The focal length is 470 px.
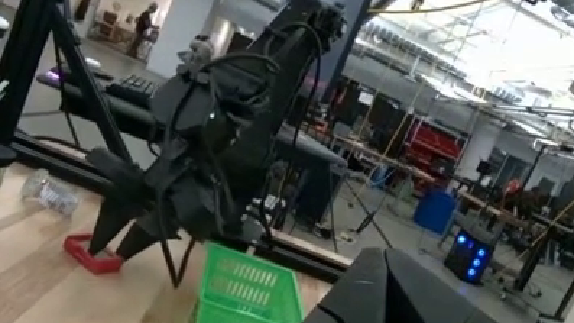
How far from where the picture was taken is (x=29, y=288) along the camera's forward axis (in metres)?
0.46

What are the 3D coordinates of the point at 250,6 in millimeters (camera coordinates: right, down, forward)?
(-317, -1428, 4496)

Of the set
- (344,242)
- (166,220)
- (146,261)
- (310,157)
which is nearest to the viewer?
(166,220)

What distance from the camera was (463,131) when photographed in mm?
4588

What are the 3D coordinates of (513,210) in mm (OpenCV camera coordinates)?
(2268, 487, 4448)

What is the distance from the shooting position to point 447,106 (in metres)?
4.57

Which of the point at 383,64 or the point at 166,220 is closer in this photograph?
the point at 166,220

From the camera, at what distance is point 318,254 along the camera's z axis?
2.765 ft

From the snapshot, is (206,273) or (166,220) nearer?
(206,273)

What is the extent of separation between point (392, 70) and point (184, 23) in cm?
198.8

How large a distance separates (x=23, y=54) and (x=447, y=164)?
4.40 m

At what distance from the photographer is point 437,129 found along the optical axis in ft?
15.05

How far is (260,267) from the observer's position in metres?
0.60

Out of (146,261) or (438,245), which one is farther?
(438,245)

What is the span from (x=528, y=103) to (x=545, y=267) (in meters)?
1.70

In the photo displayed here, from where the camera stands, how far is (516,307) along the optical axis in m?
4.12

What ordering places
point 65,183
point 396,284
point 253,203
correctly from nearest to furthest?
point 396,284
point 65,183
point 253,203

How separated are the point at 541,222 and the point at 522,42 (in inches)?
68.14

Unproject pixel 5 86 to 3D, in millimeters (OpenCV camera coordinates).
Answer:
(-402, -107, 727)

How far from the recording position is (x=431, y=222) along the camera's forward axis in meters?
4.73

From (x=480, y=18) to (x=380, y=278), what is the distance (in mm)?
4844

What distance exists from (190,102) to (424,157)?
4.38m

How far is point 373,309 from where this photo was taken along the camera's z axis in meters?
0.07
